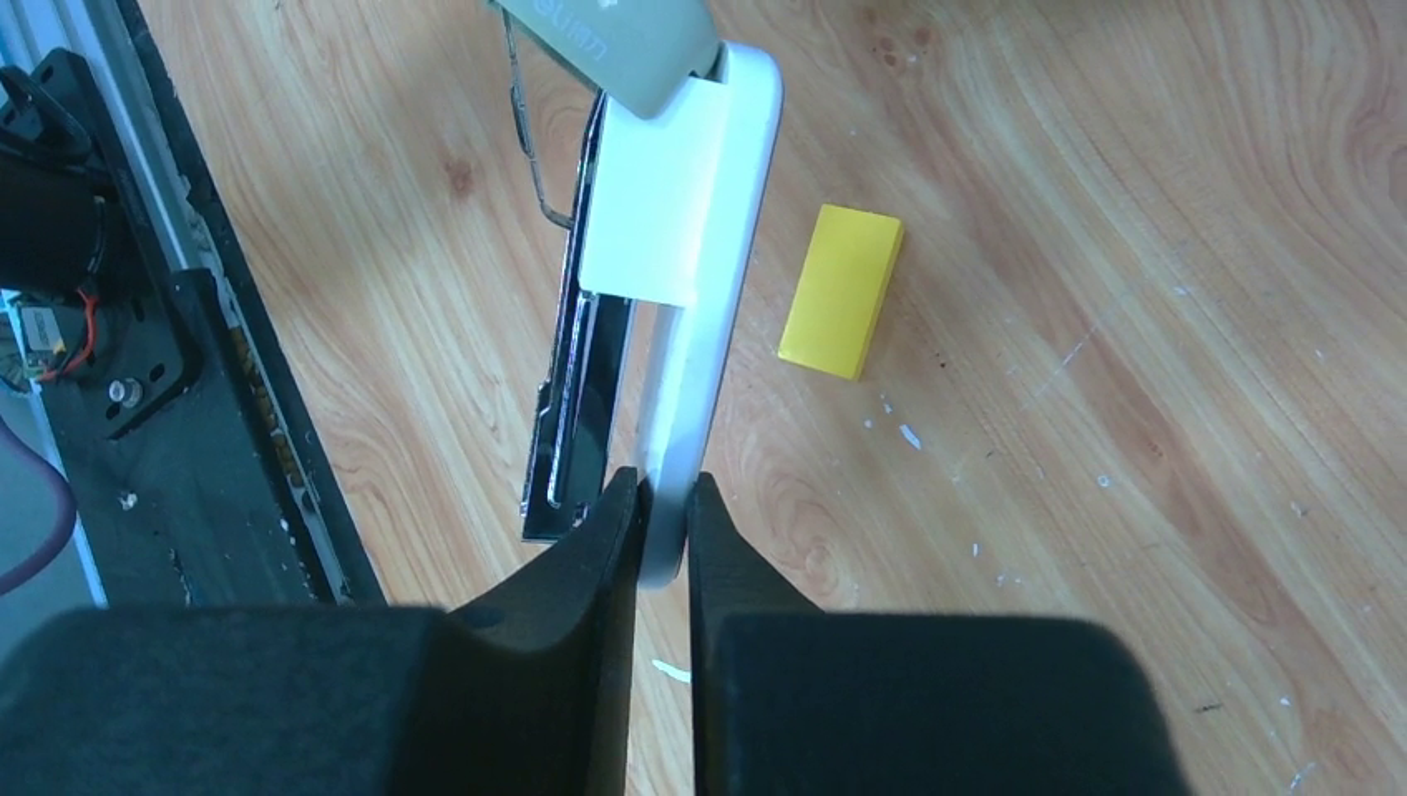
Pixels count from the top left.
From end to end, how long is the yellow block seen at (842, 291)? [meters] 0.051 m
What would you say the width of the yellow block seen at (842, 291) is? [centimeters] 2.6 cm
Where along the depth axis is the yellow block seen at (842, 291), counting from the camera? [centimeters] 21.7 cm
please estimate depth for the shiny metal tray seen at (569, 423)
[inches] 5.2 in
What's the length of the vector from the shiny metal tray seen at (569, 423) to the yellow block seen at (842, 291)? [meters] 0.114 m
